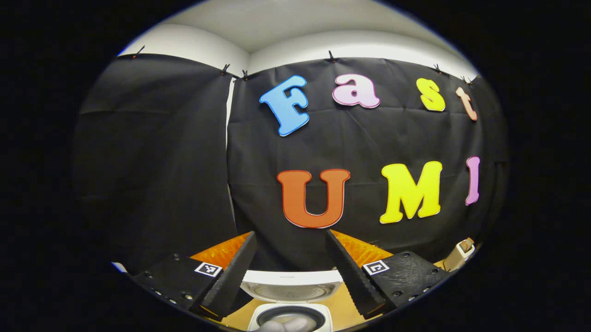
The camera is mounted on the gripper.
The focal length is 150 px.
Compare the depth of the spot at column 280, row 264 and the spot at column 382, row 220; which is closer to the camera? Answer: spot at column 382, row 220
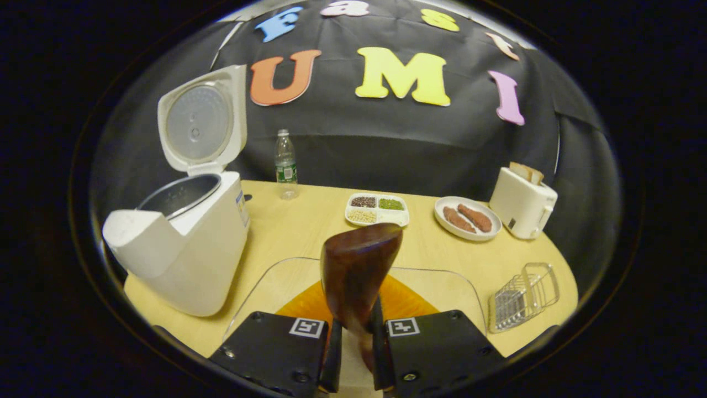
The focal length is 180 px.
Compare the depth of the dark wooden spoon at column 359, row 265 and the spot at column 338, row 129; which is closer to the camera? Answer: dark wooden spoon at column 359, row 265
